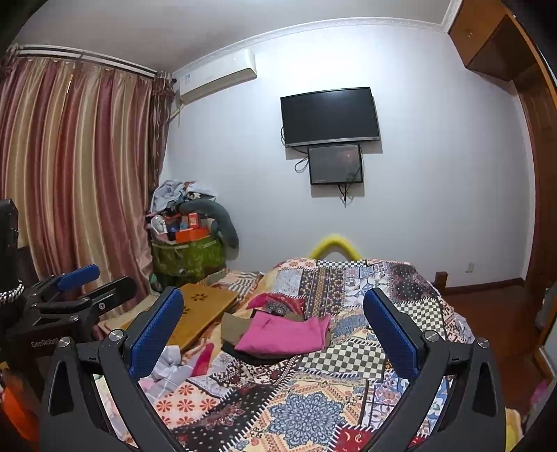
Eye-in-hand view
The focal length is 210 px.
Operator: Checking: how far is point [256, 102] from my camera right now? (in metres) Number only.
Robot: 1.64
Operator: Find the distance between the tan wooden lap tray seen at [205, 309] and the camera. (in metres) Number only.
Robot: 0.84
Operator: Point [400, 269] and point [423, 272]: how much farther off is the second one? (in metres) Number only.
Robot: 0.66
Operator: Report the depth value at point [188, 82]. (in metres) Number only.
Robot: 1.68
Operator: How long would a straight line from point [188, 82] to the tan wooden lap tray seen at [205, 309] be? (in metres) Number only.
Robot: 2.10
